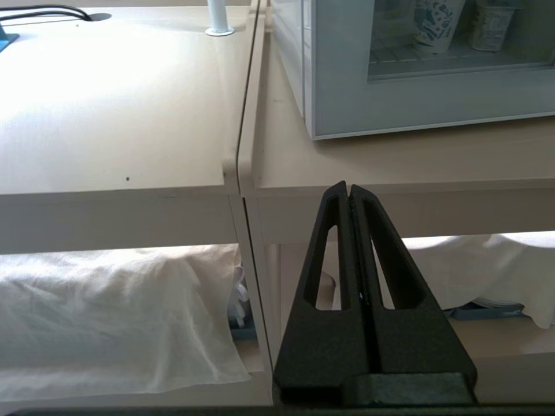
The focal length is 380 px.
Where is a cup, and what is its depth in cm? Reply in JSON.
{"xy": [432, 23], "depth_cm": 50.3}
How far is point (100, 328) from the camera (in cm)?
70.8
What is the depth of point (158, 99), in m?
0.536
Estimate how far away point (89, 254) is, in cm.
70.6
